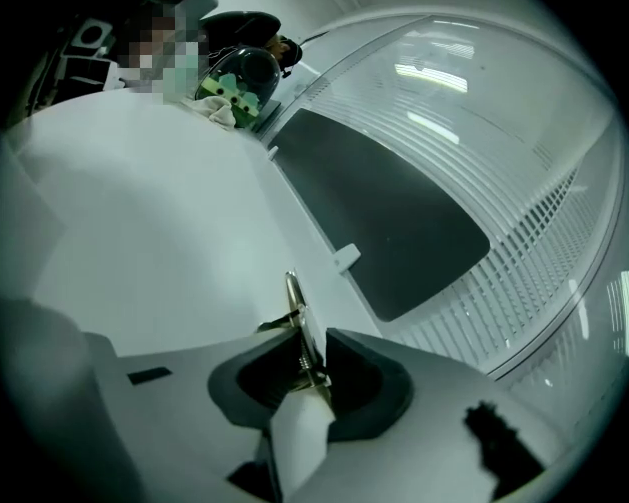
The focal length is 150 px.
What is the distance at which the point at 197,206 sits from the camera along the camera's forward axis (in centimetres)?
18.5

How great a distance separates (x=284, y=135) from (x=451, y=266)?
2.334 feet

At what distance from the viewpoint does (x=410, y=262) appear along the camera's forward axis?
0.814 ft

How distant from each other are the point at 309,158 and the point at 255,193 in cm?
23.2

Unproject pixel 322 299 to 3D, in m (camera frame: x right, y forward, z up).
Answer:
(0.013, 0.238, -0.078)

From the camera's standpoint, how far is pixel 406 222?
10.19 inches

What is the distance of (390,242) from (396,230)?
2.6 cm

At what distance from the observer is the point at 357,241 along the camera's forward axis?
31.5 centimetres

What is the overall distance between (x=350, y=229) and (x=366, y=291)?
137mm

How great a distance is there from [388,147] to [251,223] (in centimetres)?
41.0

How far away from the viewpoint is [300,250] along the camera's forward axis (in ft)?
0.947

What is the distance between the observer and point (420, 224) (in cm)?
24.3

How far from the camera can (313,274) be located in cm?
26.6

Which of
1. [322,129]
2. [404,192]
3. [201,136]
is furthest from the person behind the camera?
[322,129]

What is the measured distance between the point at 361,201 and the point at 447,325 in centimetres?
32.8

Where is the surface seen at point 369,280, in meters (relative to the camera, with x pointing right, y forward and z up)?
(0.110, 0.291, -0.058)

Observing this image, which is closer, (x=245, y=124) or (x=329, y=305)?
(x=329, y=305)

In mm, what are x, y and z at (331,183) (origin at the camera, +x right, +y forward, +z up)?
(44, 372, 177)

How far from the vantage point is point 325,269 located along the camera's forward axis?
0.300m

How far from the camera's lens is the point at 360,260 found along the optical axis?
30.7cm

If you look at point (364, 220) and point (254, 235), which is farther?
point (364, 220)

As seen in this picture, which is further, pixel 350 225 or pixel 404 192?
pixel 350 225

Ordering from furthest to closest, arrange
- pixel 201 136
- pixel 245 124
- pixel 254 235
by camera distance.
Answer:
pixel 245 124
pixel 201 136
pixel 254 235
